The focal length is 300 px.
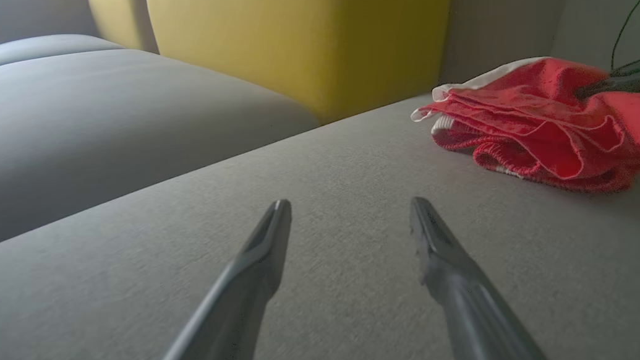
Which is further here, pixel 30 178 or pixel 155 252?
pixel 30 178

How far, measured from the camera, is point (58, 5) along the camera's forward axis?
6.392 feet

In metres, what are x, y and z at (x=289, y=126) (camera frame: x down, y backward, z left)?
(-0.094, -0.540, 0.052)

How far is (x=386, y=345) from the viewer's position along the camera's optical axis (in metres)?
0.117

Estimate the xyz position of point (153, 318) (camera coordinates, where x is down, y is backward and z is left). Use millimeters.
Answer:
(60, -135, 72)

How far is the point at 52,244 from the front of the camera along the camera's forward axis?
191 millimetres

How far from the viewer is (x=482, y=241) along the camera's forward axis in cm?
17.0

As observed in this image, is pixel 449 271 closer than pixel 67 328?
Yes

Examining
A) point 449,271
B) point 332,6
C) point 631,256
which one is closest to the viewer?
point 449,271

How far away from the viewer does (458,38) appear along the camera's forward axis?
64.4 cm

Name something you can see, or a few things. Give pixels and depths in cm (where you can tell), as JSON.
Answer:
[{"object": "garment", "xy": [559, 132]}, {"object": "back cushions", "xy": [298, 20], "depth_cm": 57.2}]

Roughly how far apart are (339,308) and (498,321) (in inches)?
3.32

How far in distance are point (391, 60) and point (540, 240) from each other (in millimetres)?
486

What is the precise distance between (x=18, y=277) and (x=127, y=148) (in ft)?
0.887

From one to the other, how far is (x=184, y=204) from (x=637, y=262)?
0.926 ft

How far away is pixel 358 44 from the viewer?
20.98 inches

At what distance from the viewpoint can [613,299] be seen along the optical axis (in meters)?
0.130

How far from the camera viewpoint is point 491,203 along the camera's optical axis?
0.674ft
